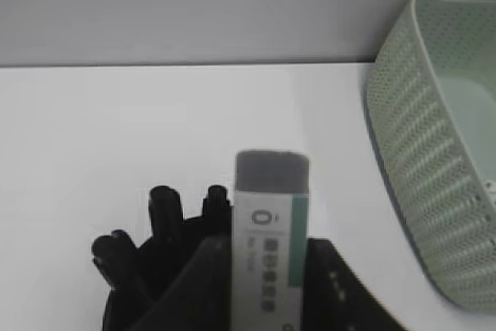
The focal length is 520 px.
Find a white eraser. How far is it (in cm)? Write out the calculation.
Pixel: (271, 273)
Edge pixels: (231, 270), (303, 274)
Size in pixels = √((303 - 231)² + (274 - 270)²) = 72 px
True size ≈ 1.4 cm
Depth = focal length × true size / size in pixels = 520 × 1.4 / 72 = 10.1 cm
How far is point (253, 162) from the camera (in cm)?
10.6
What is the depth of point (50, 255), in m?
0.274
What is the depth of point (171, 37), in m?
0.325
